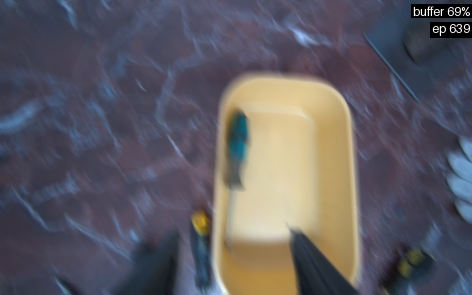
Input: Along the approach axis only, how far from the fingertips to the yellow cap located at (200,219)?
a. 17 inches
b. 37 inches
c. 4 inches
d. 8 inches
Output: c.
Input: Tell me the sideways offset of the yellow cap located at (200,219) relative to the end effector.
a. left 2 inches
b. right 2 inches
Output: a.
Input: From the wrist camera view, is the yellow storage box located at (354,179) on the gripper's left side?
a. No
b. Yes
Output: a.
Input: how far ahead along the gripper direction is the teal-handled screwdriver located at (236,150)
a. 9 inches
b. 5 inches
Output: b.
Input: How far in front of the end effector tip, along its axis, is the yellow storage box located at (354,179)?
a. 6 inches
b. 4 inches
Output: b.
